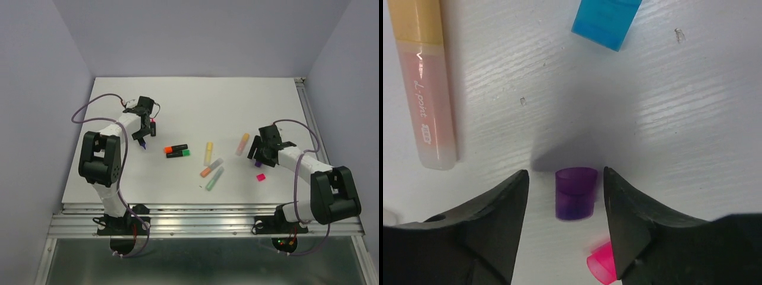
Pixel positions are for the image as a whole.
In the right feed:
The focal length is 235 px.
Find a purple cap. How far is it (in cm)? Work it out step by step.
Location: (577, 192)
Endpoints: (577, 166), (577, 220)
Size in the image = 220 − 166 = 54 px
Actual size ≈ 3.2 cm
Distance from the camera = focal length × actual size ÷ size in the image = 235 × 3.2 ÷ 54 = 13.9 cm
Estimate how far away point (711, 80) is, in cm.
12.3
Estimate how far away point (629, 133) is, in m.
0.140
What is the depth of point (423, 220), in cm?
18.7
